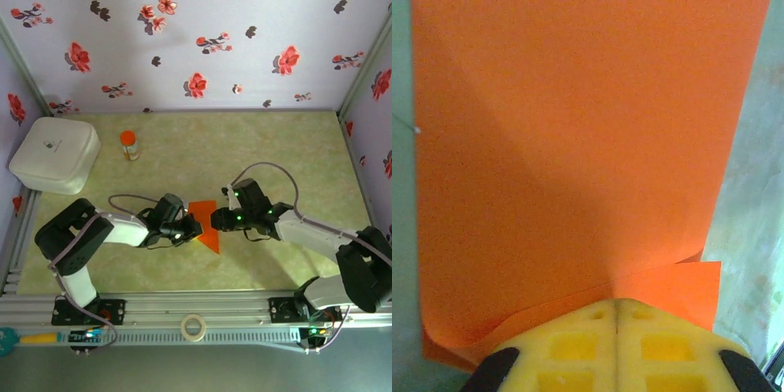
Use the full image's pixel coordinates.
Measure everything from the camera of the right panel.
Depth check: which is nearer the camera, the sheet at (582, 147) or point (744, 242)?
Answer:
I'd say the sheet at (582, 147).
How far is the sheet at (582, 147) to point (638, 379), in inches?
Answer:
1.8 in or so.
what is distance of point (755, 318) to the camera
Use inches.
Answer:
Roughly 9.3 in from the viewpoint.
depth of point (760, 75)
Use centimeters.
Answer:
Estimated at 12.5 cm.
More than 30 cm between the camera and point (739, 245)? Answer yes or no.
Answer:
No.
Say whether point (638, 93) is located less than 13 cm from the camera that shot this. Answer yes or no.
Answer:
Yes.
